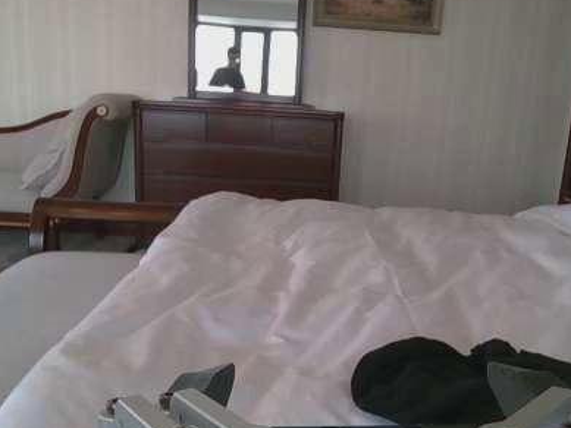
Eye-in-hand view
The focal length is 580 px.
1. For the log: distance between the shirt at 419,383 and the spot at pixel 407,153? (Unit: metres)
3.299
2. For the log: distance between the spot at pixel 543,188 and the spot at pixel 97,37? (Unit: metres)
3.018
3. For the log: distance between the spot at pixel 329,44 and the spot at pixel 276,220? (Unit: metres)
2.400
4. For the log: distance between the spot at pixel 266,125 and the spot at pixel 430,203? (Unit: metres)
1.292
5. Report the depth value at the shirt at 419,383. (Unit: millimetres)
590
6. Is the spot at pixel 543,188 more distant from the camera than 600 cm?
no
